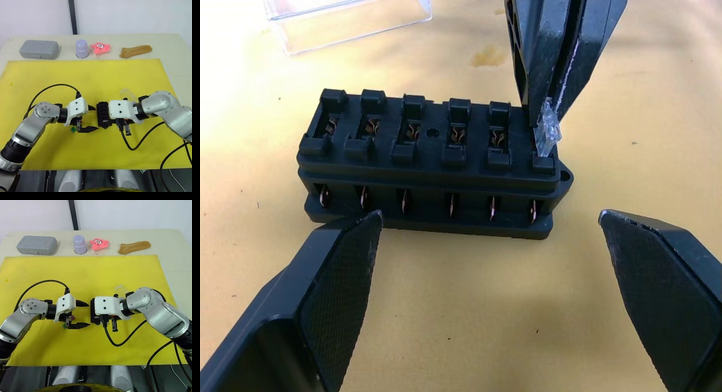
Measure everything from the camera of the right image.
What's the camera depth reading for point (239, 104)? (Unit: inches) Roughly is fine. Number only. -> 6
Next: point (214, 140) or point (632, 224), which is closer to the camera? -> point (632, 224)
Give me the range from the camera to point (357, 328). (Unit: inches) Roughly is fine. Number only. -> 3
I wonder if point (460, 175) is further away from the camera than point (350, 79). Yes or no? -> no
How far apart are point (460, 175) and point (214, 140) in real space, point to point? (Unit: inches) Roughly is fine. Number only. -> 5
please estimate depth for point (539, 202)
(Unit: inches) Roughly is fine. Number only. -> 4
